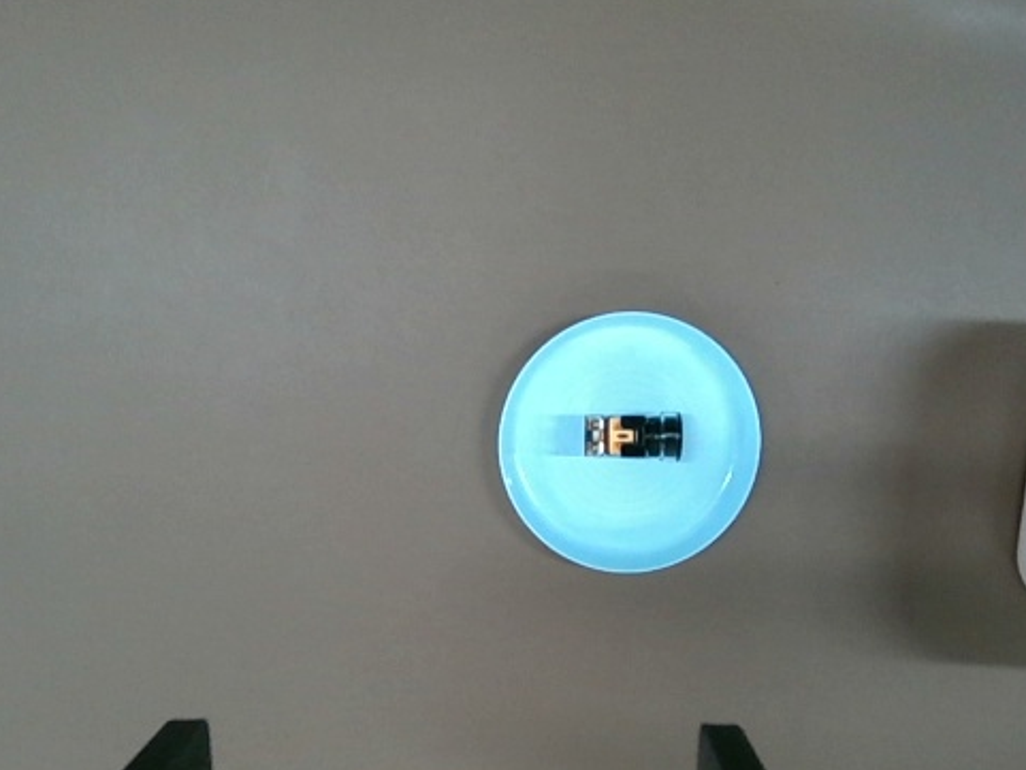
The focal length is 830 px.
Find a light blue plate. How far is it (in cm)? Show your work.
Location: (611, 512)
Opposite edges: (536, 534), (722, 349)
Span in the image = sqrt((722 - 536)^2 + (534 - 349)^2) = 262 px
Real span: about 18.6 cm
Depth = focal length * real span / span in the image = 830 * 18.6 / 262 = 58.9 cm
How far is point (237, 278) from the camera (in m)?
0.588
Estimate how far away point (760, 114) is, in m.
0.580
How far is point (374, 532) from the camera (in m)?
0.610
